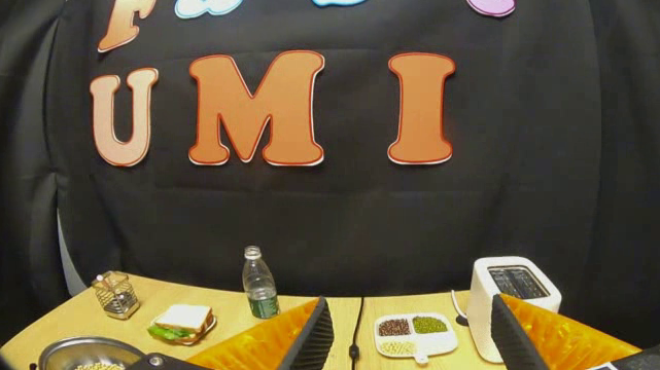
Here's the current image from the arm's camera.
Operator: distance point 378,254 and point 145,20
Use centimetres. Leave out the unit.
Robot: 105.4
Operator: Which is the closer of the two, point 199,358 or point 590,206?
Robot: point 199,358
Operator: Find the distance between point 643,47 and the camera. Use centimetres. Leave out the unit.
Robot: 51.7
Operator: Point 360,221: less than 40 centimeters from camera? True or false?
Robot: False
